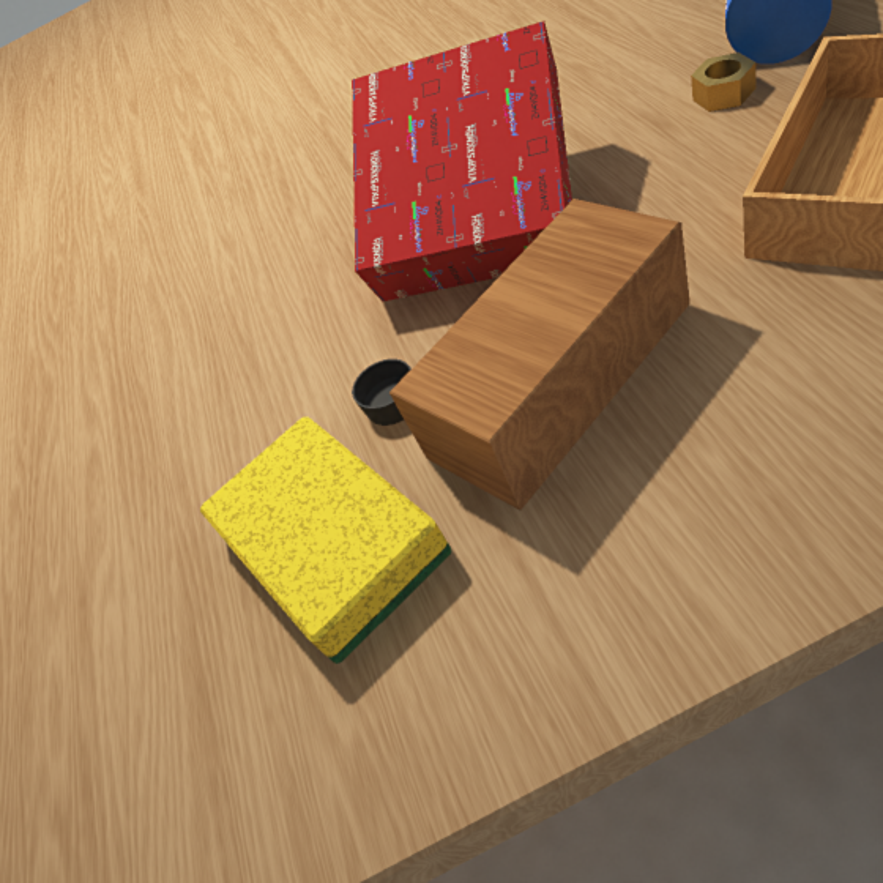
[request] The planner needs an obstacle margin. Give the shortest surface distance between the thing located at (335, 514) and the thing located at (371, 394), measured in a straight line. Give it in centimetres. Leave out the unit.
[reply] 2
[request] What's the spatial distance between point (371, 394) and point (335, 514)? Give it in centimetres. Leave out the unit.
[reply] 9
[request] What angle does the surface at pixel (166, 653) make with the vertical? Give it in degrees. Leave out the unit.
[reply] 90
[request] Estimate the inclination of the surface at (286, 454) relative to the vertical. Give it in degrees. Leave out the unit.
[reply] 90
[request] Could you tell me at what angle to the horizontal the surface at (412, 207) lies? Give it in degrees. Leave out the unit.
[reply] 22
